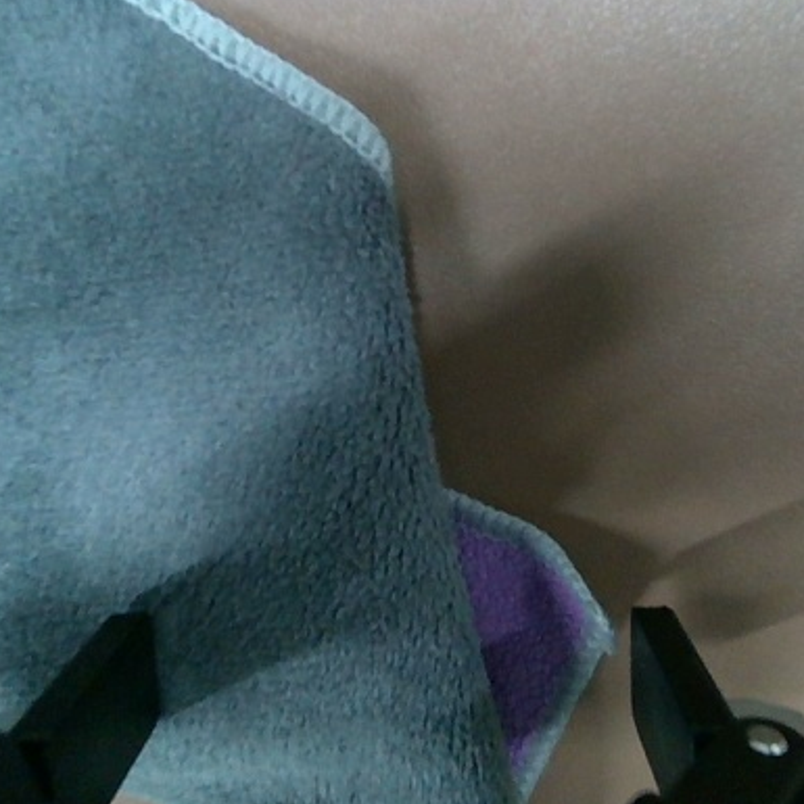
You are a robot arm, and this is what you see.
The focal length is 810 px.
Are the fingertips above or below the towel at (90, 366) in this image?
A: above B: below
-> B
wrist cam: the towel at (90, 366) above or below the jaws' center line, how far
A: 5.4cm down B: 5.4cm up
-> B
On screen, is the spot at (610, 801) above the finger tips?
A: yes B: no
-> B
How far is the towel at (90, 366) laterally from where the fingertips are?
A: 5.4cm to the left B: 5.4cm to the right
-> A
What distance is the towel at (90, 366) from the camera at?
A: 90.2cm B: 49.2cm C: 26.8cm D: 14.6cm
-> D
